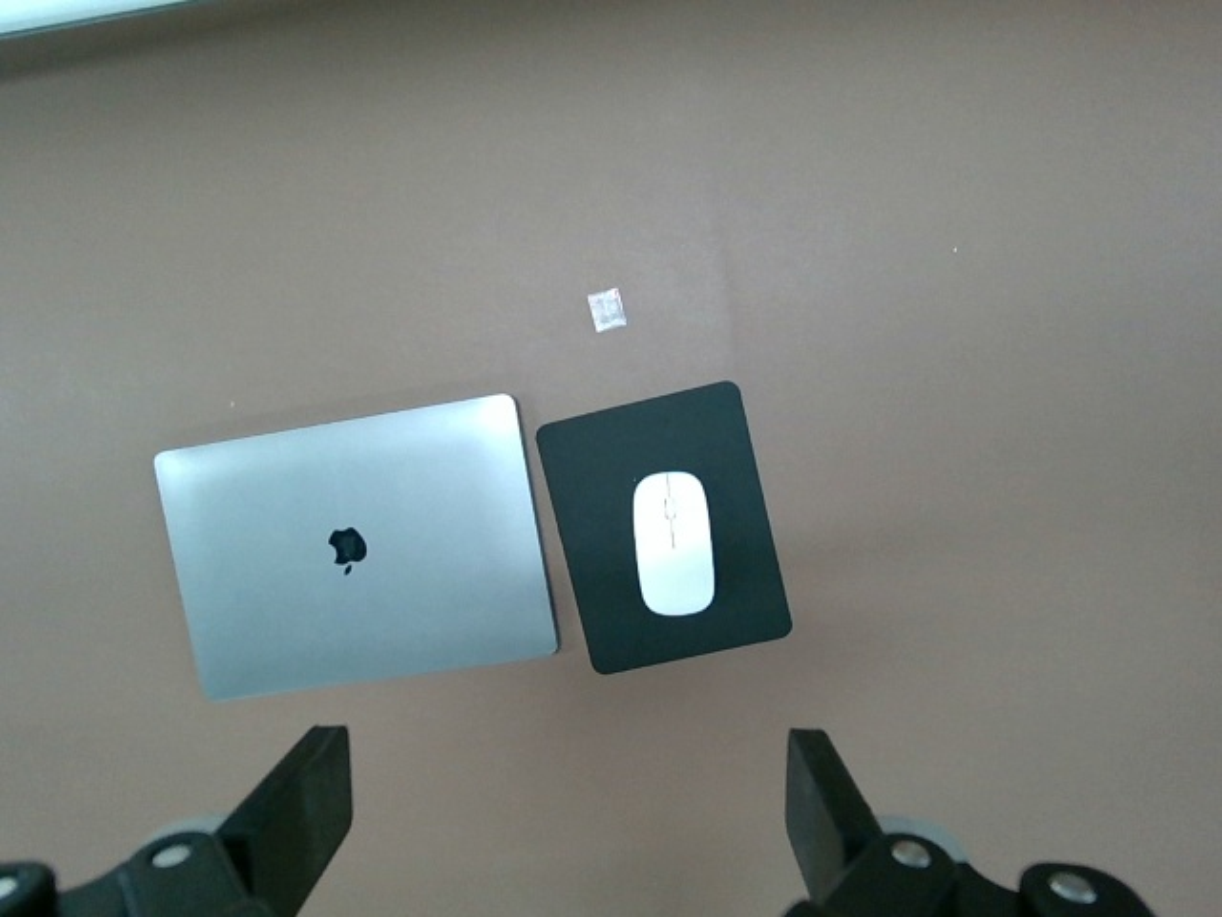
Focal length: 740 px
Query: Any idea how wide the white mouse is? Give it in cm. Roughly is fine. Tell me briefly.
Result: The white mouse is approximately 6 cm in width.
Query: Edge to edge, how wide is the laptop lid? Give it in cm. Roughly is fine. Tell me briefly.
Result: To fit around the laptop lid, the fingers should spread 21 cm.
Query: What's the z-distance of the white mouse from the camera? Give it in cm. Roughly is fine. Tell me briefly.
Result: Seen from the camera, the white mouse lies at a depth of 57 cm.
Query: Can you estimate how far the laptop lid at (x=367, y=549) is from the white mouse at (x=673, y=533)? Give it in cm. Roughly is fine. Tell me briefly.
Result: Straight-line distance, the white mouse at (x=673, y=533) to the laptop lid at (x=367, y=549): 24 cm.
Query: Give an estimate of the overall length of the white mouse. Give it in cm. Roughly is fine. Tell me briefly.
Result: The physical length of the white mouse comes to roughly 11 cm.
Query: I'd like the real length of the laptop lid, please. Give it in cm. Roughly is fine. Tell me briefly.
Result: In the real world, the longest dimension of the laptop lid is about 30 cm.
